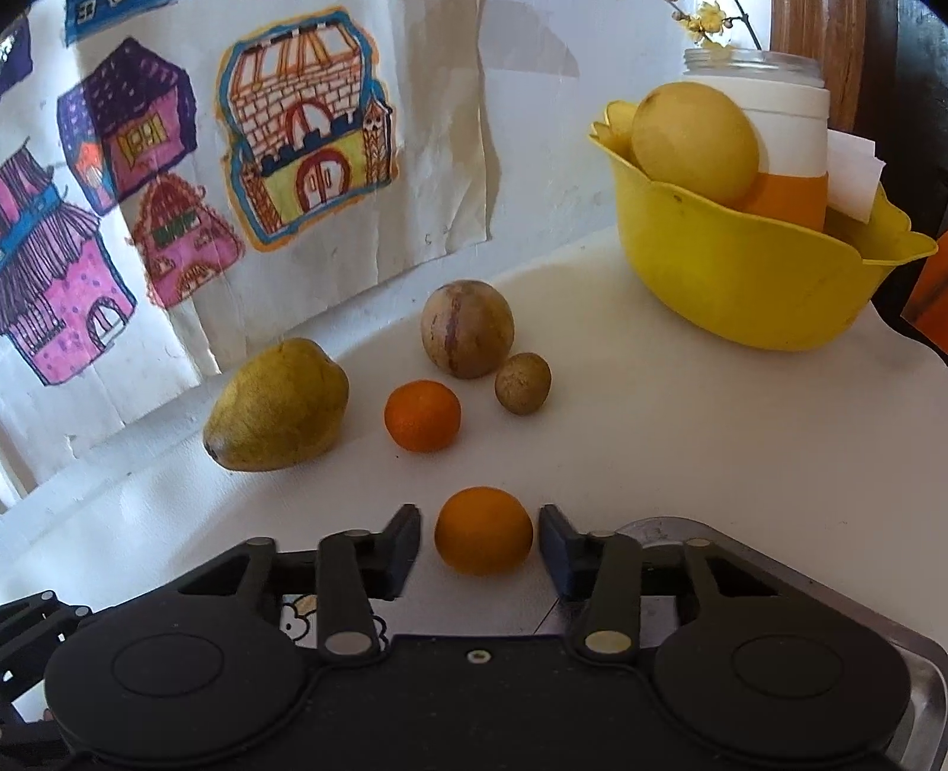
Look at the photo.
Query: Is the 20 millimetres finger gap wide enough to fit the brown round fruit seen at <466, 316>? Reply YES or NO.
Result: NO.
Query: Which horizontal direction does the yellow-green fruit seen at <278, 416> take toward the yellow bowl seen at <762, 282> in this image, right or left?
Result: Right.
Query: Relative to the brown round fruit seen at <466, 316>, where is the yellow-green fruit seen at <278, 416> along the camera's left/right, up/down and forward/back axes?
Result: Left 78 millimetres, down 47 millimetres, back 39 millimetres.
